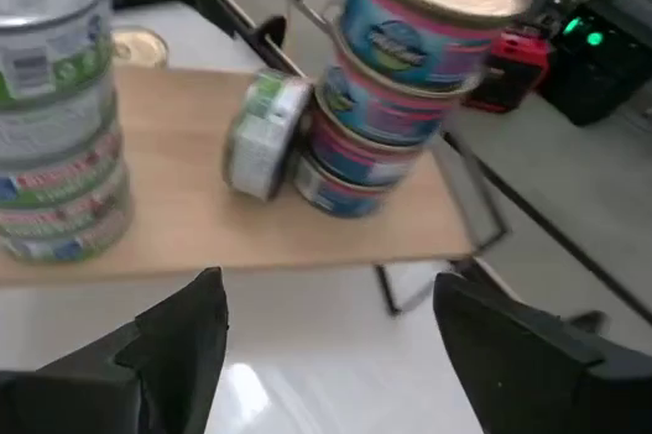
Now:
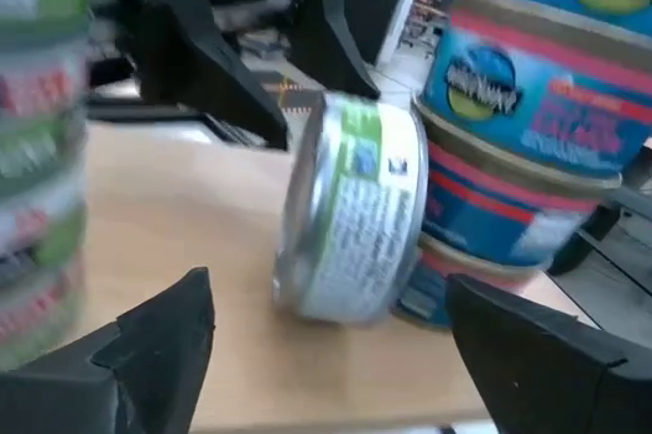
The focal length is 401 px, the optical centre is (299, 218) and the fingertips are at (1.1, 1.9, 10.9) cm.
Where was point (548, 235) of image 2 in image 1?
[386, 172]
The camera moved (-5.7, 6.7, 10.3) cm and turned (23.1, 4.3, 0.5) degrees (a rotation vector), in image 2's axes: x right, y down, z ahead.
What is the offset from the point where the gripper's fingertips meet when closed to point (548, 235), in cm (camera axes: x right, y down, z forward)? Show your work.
Same point in image 1: (386, 172)
Lens distortion: small
Corrected for the turn = (386, 172) rotated by (-23.1, -4.3, -0.5) degrees = (357, 336)
Disparity in x = 357 - 548 = -191 px
Pixels from centre = 357 - 299 = 58 px
Depth = (focal length · move right - pixels from centre · move ahead) / disparity = (401 · (-5.7) - 58 · 10.3) / (-191) = (-2285.7 - 597.4) / (-191) = -2883.1 / (-191) = 15.1 cm
Right of the camera = (x - centre x) · depth / focal length = (548 - 299) · 15.1 / 401 = 9.4 cm
Down from the camera = (y - centre y) · depth / focal length = (235 - 218) · 15.1 / 401 = 0.6 cm
From the fingertips = (right, down, depth) - fingertips = (9.4, 0.6, 15.1) - (1.1, 1.9, 10.9) = (8.3, -1.3, 4.2) cm
Would the fingertips close on that exact spot? no
